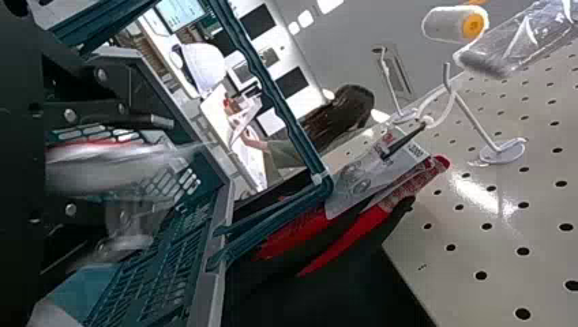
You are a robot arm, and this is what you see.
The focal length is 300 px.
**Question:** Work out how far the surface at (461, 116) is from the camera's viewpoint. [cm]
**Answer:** 33 cm

